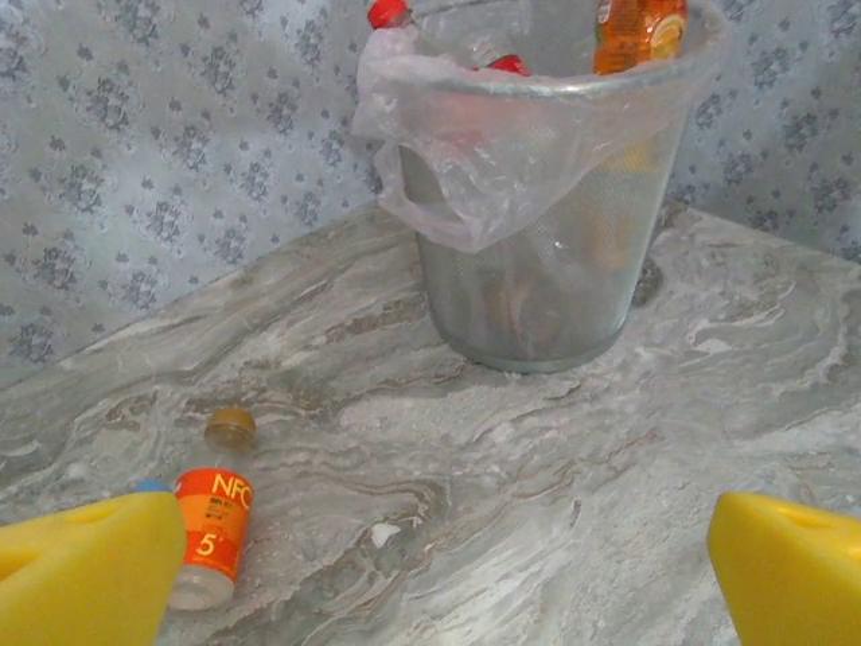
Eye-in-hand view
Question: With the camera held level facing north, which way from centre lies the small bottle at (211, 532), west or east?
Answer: west

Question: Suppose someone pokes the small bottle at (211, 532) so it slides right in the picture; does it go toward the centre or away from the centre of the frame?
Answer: toward the centre

